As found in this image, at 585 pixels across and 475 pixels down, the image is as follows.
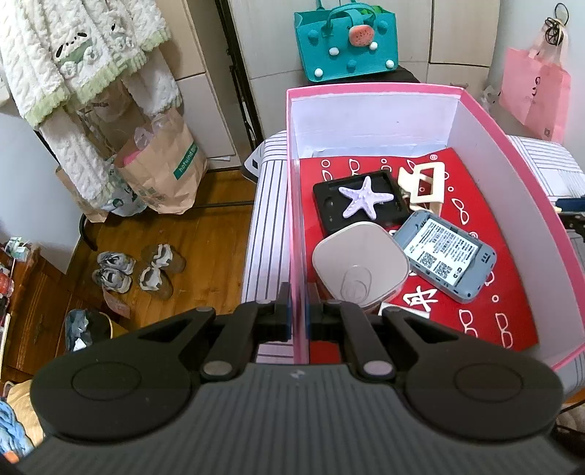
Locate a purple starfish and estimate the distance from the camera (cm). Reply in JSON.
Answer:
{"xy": [365, 197], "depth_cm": 26.3}

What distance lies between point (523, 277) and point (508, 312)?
37mm

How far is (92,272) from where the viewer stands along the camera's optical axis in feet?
3.429

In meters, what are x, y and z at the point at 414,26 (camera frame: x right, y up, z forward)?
(0.429, 0.723, 0.719)

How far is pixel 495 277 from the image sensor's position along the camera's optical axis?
0.197m

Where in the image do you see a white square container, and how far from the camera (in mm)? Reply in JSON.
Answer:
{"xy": [360, 267], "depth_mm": 217}

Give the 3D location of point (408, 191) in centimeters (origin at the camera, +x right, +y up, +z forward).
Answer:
(11.5, 3.6, 25.8)

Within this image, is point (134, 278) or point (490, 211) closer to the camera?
point (490, 211)

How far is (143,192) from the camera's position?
2.905ft

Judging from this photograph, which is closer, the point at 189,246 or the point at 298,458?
the point at 298,458

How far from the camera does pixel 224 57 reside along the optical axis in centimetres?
100.6

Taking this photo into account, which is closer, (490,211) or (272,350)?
(272,350)

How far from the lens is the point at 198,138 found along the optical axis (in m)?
1.180

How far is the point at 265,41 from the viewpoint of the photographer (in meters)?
0.754

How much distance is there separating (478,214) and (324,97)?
20.4 centimetres

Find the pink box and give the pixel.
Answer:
(295, 205)

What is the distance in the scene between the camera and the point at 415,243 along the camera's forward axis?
0.237m

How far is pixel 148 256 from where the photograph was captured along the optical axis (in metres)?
1.050

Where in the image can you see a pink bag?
[533,95]

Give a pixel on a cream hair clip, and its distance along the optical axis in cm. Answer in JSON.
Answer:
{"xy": [424, 183], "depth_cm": 26.4}

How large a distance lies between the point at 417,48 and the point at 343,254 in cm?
99.2

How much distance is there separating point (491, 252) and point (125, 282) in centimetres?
123.4

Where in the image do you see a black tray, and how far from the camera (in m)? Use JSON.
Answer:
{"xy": [329, 205], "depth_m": 0.269}
